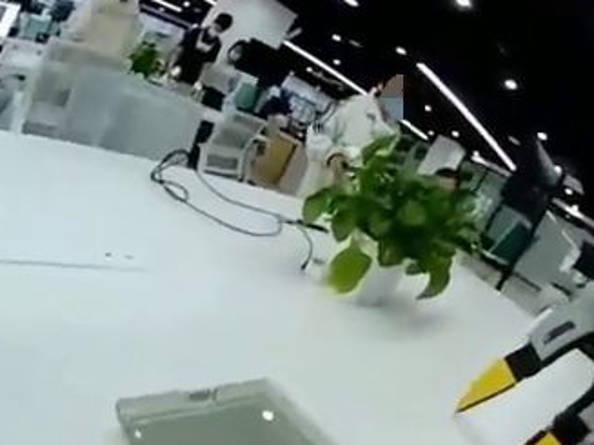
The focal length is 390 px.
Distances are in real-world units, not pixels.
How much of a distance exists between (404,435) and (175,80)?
12.921 feet

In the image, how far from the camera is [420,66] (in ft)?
15.77

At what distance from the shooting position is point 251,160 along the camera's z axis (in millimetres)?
3387

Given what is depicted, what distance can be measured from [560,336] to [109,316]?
425 mm

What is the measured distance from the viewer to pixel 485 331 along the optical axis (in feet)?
3.02

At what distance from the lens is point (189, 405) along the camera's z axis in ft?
0.93

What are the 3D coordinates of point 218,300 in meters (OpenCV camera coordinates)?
(-0.111, 0.101, 0.515)

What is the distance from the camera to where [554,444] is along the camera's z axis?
166 mm

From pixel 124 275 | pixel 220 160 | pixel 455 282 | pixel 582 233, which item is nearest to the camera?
pixel 124 275

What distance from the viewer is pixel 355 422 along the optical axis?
1.237ft

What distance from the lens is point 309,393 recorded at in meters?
0.40

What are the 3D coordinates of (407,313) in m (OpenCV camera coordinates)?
(0.238, 0.196, 0.783)

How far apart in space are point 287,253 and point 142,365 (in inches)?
19.74

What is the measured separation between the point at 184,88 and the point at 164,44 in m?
1.84

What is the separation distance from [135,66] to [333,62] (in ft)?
12.35

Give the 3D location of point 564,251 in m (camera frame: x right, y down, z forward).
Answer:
(3.591, 0.270, 4.290)

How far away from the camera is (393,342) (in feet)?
2.02

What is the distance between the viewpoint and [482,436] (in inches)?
16.68

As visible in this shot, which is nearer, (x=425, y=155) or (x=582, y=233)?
(x=582, y=233)

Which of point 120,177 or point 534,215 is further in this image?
point 534,215

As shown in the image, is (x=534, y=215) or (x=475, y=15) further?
(x=475, y=15)

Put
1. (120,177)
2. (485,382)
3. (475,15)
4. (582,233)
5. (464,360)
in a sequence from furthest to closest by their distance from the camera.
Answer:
1. (582,233)
2. (475,15)
3. (120,177)
4. (464,360)
5. (485,382)

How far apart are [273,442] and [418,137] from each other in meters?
5.75
